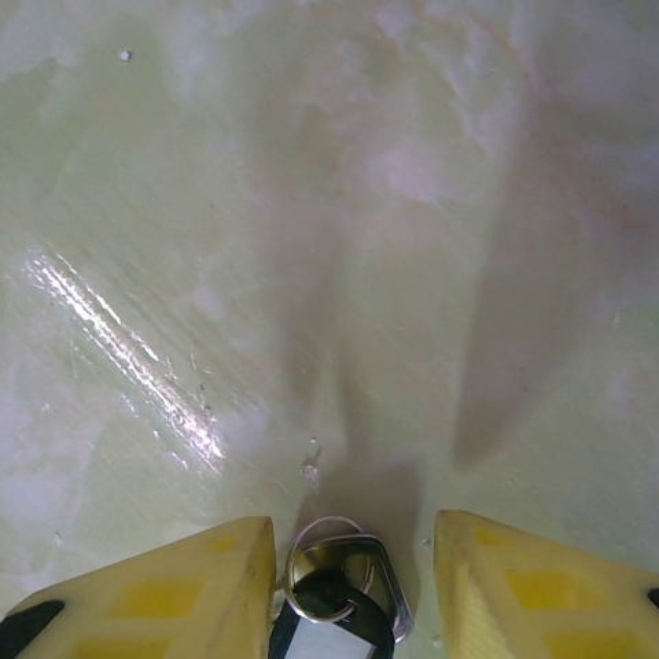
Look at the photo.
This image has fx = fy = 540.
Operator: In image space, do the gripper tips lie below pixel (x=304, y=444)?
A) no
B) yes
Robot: B
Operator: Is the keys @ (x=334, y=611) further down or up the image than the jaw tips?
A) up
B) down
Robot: B
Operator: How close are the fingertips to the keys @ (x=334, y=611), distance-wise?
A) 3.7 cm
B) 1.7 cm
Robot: B
